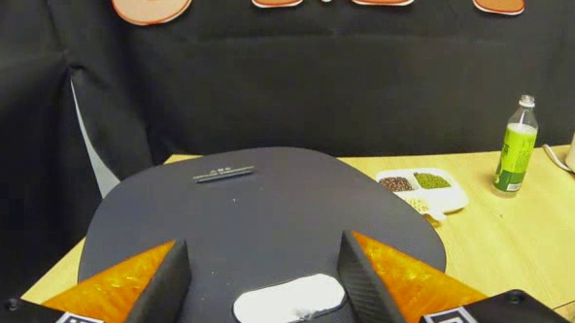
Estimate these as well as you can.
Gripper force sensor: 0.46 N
From this vantage point, how far off is the spot at x=257, y=249, in millimetres?

170 mm

What's the camera's distance to the point at x=324, y=128, in millimetres?

750 mm

Find the depth of the point at x=1, y=181. (Unit: millimetres)

543 mm

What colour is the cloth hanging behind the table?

Black

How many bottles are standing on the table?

One bottle

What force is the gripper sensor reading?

The gripper force sensor reads 0.46 N.

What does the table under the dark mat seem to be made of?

It seems to be made of light wood.

